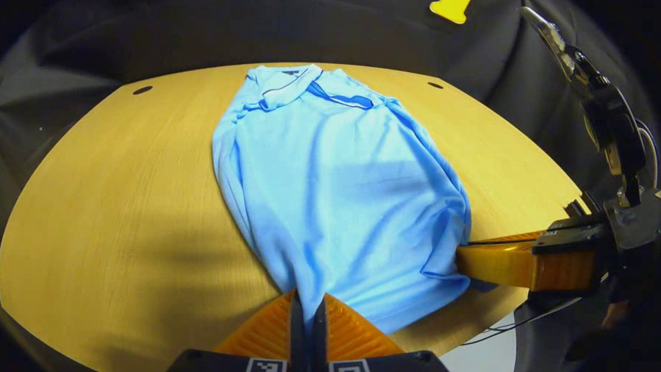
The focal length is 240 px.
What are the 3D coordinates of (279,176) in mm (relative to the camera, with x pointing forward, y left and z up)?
(215, 47, 10)

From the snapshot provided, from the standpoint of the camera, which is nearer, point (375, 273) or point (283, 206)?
point (375, 273)

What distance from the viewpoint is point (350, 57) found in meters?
0.610

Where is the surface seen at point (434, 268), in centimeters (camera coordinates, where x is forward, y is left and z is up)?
(15.6, -8.0, -7.0)

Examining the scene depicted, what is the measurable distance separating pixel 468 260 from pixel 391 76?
2.061 feet

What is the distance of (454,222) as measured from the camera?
0.607 ft

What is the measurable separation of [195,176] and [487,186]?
0.349m

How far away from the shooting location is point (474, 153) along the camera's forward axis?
0.326 m

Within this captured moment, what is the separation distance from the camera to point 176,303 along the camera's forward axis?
11.3 centimetres

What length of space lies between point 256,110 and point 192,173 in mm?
155

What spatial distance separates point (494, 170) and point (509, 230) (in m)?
0.136

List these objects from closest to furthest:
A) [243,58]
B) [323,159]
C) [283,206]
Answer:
[283,206] → [323,159] → [243,58]

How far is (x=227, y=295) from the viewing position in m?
0.128

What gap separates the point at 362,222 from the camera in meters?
0.189

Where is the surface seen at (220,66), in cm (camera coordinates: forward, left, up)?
(52.7, 29.8, 38.6)

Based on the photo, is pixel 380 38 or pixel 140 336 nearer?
pixel 140 336

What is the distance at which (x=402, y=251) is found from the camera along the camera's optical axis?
0.170 meters

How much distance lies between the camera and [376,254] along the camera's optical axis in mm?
165

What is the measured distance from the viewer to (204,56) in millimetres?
482

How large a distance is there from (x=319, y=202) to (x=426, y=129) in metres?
0.265

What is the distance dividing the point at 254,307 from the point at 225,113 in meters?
0.270

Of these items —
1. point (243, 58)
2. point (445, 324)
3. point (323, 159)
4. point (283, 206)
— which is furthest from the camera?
point (243, 58)

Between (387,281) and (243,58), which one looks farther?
(243,58)
